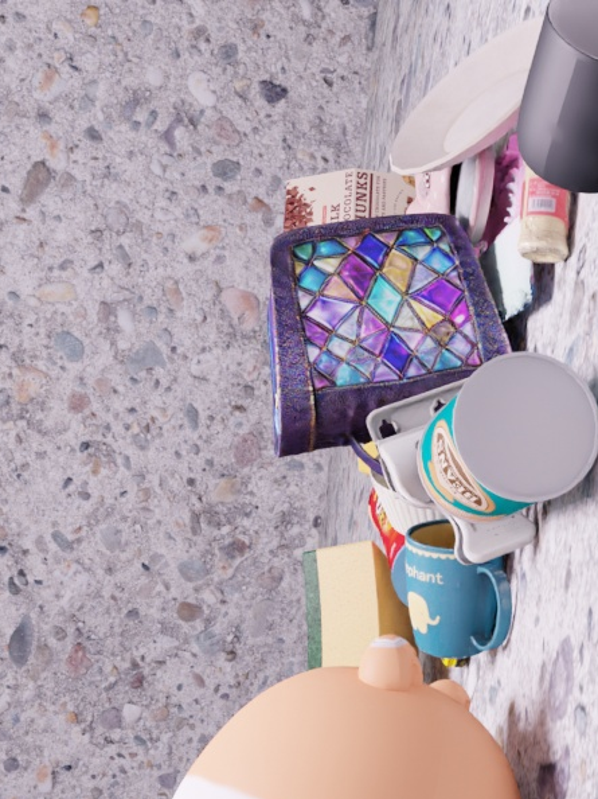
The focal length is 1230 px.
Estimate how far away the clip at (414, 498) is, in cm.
96.9
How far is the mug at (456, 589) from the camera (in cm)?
104.2
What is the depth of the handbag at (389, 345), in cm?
108.8
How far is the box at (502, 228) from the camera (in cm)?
108.2
